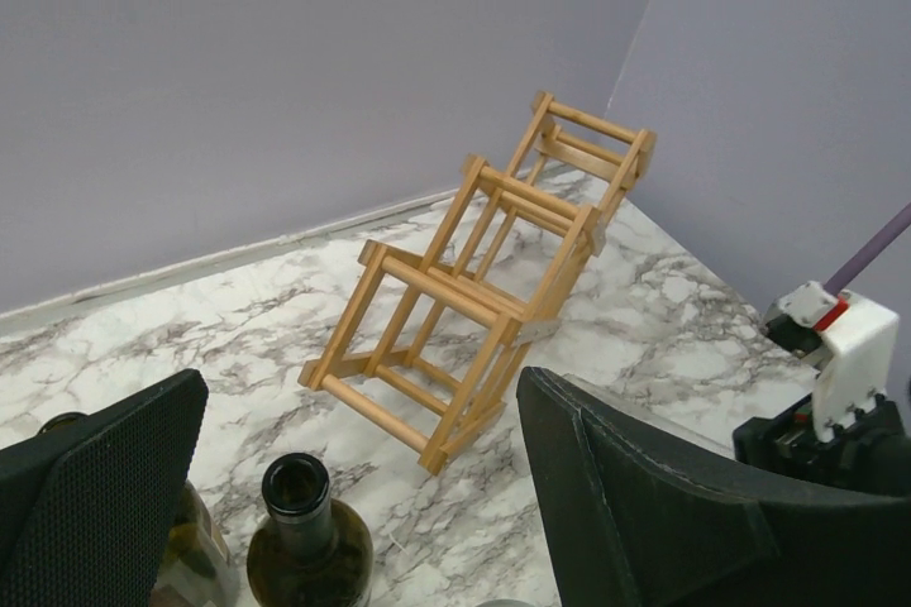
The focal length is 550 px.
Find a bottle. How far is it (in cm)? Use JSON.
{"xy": [309, 550], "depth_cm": 27.2}
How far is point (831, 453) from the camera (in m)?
0.283
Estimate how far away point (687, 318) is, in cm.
70.5
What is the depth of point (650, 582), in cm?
7.9
